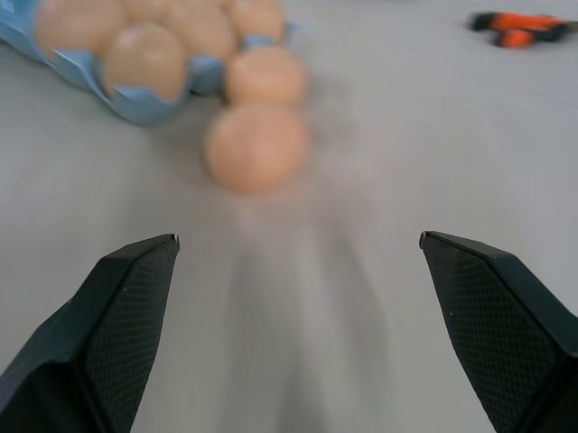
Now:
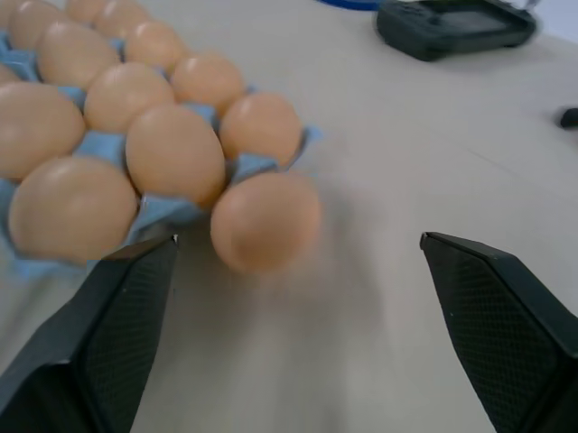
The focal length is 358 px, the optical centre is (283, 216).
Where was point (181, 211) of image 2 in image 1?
[196, 65]
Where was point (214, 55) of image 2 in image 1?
out of view
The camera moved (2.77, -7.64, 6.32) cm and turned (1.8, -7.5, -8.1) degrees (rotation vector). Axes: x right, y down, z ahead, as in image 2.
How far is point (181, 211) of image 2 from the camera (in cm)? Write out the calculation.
Match in image 1: (196, 65)
Lens distortion: small
Corrected for the turn = (196, 65) rotated by (-1.8, 7.5, 8.1) degrees = (265, 74)
Disparity in y = 74 − 211 = -137 px
Pixels from centre = 74 − 216 = -142 px
Depth = (focal length × move down − pixels from centre × move ahead) ÷ disparity = (358 × (-7.64) − (-142) × 6.32) ÷ (-137) = (-2735.12 − (-897.44)) ÷ (-137) = -1837.68 ÷ (-137) = 13.4 cm
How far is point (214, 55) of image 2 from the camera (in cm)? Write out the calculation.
Match in image 1: out of view, so can't triangulate
Depth by eye ≈ 17.8 cm
